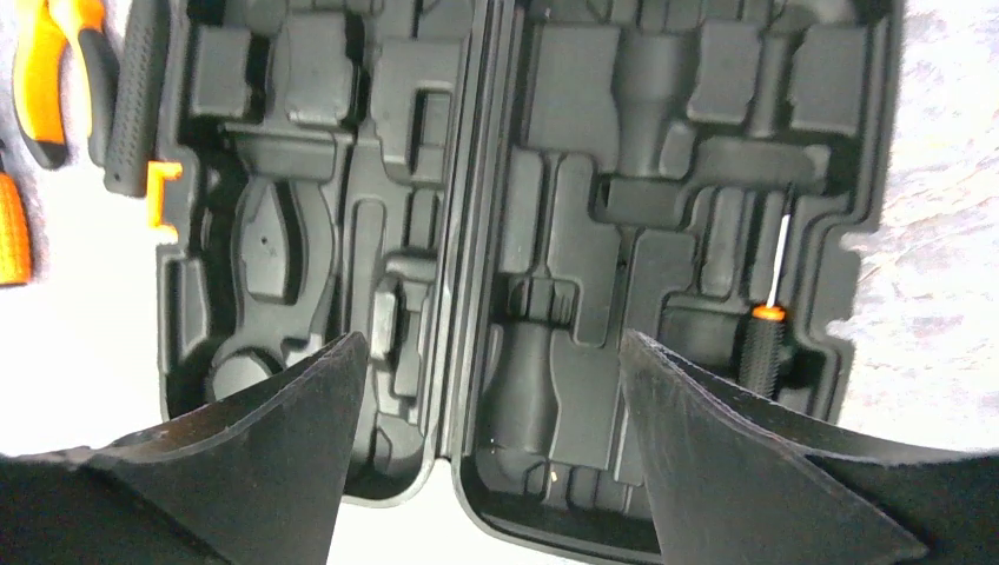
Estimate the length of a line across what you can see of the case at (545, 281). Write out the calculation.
Actual size ≈ 29.8 cm
Endpoints: (158, 281), (855, 281)
Size in pixels = 855 - 158 = 697 px
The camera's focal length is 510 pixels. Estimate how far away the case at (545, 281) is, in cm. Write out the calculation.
Depth = focal length * actual size / size in pixels = 510 * 29.8 / 697 = 21.8 cm
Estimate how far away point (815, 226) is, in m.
0.189
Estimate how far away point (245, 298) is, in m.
0.257
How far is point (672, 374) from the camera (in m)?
0.108
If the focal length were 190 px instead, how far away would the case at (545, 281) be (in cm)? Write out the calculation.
Depth = focal length * actual size / size in pixels = 190 * 29.8 / 697 = 8.1 cm
